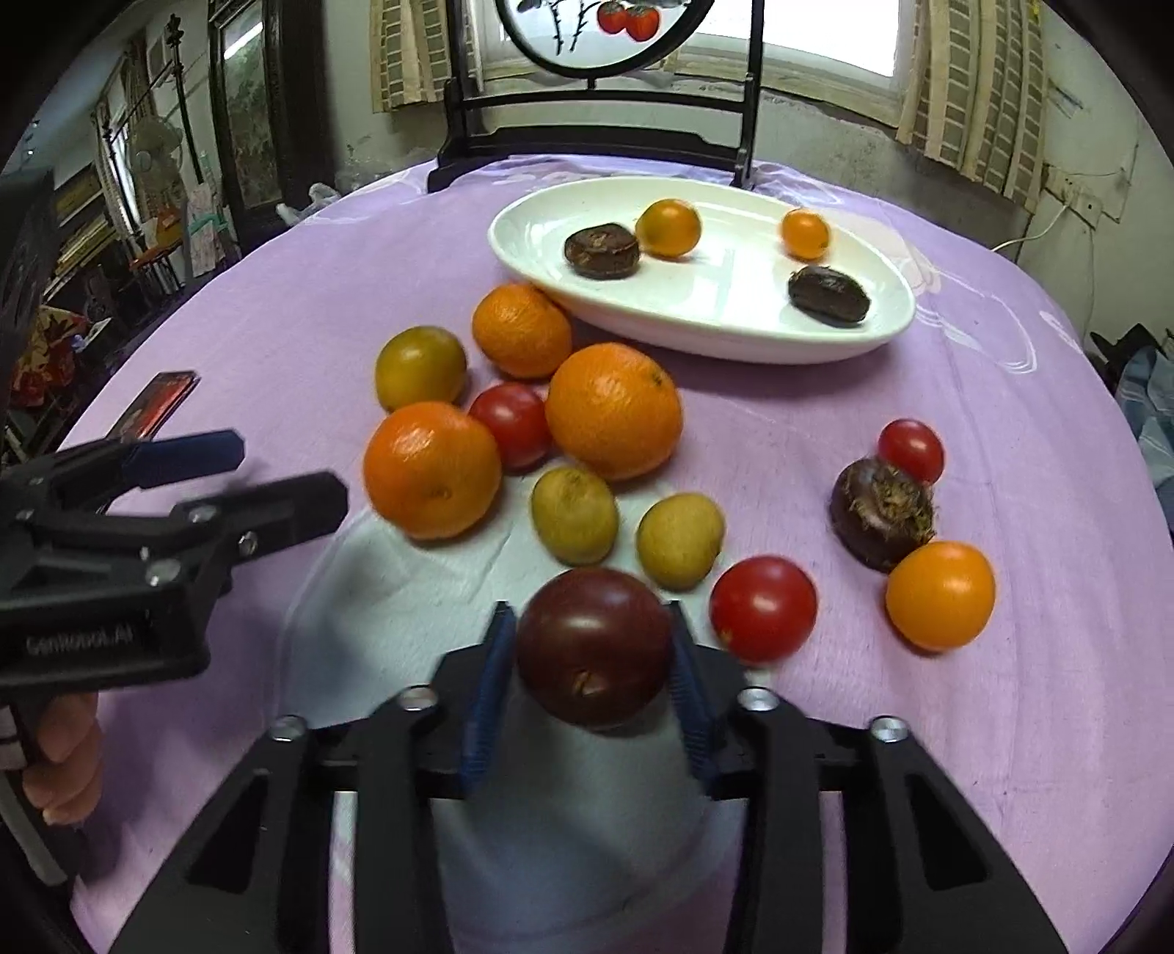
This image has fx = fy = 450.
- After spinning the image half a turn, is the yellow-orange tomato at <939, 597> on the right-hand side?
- no
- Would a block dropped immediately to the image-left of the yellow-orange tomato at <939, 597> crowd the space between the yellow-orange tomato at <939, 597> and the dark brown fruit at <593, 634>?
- yes
